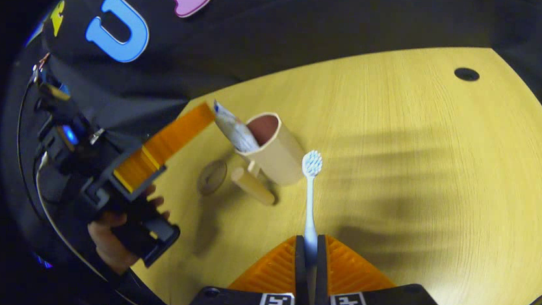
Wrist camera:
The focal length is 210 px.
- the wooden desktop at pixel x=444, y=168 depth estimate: 19 centimeters
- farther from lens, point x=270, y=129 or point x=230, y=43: point x=230, y=43
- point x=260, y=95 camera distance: 55 centimeters
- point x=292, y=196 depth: 30 centimeters
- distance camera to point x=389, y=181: 23 centimeters
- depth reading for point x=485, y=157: 16 centimeters
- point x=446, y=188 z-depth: 18 centimeters
